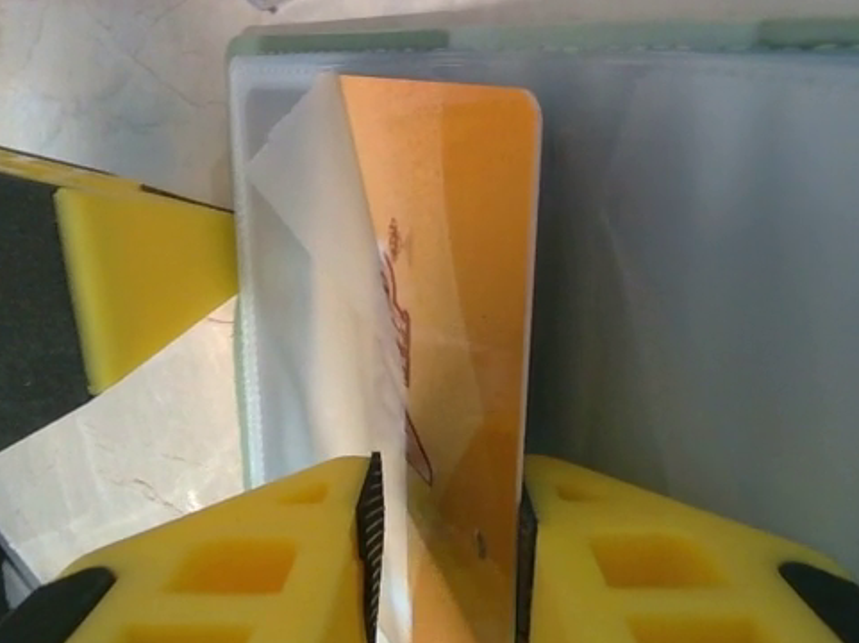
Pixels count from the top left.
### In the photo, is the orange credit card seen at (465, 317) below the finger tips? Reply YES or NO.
NO

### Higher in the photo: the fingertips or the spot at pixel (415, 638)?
the fingertips

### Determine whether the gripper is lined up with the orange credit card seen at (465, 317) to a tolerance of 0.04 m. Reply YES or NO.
YES

